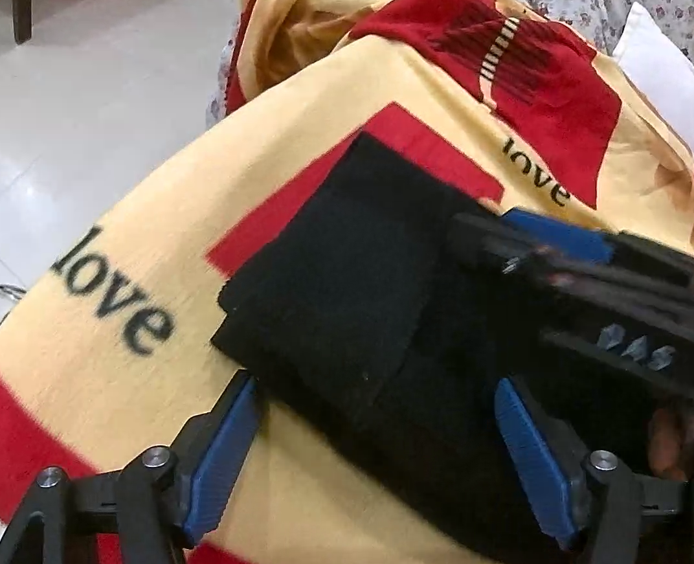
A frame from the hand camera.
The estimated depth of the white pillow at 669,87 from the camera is 22.0in.
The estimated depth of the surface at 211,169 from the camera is 6.0in.
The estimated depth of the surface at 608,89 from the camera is 10.8in.
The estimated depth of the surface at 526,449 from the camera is 3.4in.
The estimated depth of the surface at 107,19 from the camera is 34.6in.
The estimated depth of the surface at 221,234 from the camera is 5.6in.
